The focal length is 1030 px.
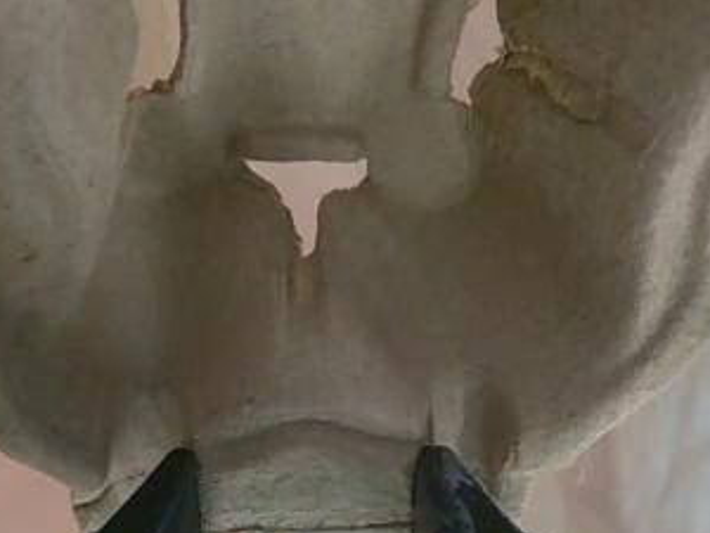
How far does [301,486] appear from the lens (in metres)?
0.140

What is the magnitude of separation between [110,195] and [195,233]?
0.047 feet

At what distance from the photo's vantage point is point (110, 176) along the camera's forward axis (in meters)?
0.139

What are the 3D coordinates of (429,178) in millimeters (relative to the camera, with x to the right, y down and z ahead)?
(11, -13, 154)

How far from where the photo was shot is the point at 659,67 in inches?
4.91

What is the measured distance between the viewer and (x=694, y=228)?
0.128 metres

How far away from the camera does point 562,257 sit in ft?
0.459

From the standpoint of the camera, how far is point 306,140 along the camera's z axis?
0.154m

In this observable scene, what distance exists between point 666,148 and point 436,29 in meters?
0.038

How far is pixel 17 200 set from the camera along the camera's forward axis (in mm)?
123

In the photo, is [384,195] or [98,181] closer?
[98,181]

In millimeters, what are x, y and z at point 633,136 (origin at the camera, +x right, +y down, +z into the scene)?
(34, -16, 128)

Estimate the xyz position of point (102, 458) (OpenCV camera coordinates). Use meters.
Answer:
(-0.034, 0.026, 0.135)

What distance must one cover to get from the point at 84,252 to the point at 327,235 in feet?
0.122

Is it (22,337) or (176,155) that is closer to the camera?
(22,337)

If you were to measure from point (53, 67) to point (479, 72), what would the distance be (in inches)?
2.37

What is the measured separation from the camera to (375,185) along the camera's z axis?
0.156 metres

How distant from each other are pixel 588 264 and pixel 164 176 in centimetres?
6.1

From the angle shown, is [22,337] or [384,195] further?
[384,195]

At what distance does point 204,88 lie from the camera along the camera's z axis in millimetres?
149
